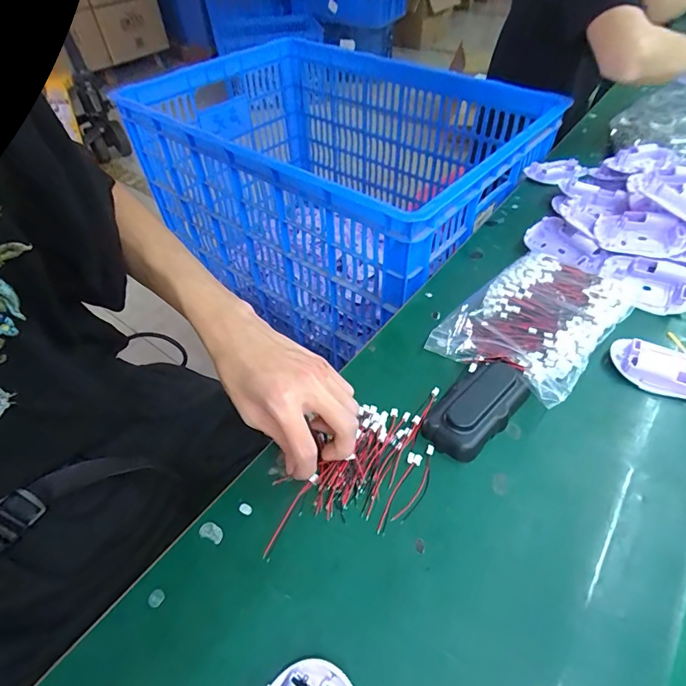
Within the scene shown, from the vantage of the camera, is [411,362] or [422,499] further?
[411,362]

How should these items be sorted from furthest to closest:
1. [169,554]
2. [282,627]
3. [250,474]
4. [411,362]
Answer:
1. [411,362]
2. [250,474]
3. [169,554]
4. [282,627]

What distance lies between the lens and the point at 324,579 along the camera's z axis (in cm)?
29.2

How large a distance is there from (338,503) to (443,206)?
0.357 meters

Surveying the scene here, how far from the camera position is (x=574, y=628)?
26.7 centimetres

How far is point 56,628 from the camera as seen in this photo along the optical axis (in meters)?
0.328

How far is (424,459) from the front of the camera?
34.8 cm

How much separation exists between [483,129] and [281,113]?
19.27 inches

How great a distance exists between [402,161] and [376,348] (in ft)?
2.161

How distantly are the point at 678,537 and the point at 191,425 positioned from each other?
0.423 metres

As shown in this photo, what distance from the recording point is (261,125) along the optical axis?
0.968 meters

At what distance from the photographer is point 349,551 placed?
0.304 metres

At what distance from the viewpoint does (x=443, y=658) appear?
0.262 m

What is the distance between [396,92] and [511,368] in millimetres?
692

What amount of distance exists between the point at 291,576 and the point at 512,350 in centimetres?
26.8

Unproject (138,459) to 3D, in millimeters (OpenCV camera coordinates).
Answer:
(-185, 106, 379)

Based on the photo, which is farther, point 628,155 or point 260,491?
point 628,155

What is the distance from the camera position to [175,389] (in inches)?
18.25

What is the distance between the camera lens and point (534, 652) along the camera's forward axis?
0.853 ft

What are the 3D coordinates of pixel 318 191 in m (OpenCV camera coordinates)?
(-0.031, -0.193, 0.531)

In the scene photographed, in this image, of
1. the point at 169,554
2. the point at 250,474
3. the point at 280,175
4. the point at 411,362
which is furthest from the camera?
the point at 280,175

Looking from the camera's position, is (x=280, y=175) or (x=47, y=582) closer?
(x=47, y=582)

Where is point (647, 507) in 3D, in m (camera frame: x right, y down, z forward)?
(0.227, 0.123, 0.312)
